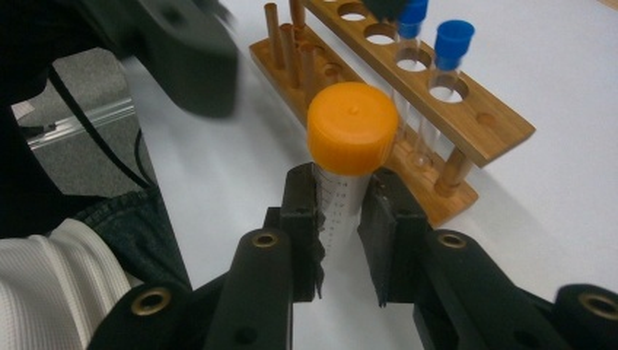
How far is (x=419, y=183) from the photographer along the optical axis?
0.736ft

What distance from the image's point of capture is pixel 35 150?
110.2 cm

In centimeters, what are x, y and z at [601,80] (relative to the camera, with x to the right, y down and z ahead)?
(26.9, -8.6, 28.9)

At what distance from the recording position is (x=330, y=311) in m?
0.196

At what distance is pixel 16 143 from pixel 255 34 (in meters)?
0.269

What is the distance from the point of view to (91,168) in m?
1.055

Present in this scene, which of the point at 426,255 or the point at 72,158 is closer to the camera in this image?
the point at 426,255

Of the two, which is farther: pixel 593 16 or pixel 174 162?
pixel 593 16

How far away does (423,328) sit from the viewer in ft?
0.242

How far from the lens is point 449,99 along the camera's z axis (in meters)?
0.174

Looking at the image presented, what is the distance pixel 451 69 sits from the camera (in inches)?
6.24

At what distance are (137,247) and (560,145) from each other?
36.3 cm

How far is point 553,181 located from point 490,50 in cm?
15.5

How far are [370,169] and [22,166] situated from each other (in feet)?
1.331

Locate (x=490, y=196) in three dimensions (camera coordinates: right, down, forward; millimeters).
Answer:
(134, 16, 233)

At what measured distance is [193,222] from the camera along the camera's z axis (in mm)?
233

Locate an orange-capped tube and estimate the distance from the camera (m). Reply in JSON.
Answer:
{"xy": [349, 156], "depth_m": 0.057}

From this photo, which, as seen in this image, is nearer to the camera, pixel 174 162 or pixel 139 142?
pixel 174 162
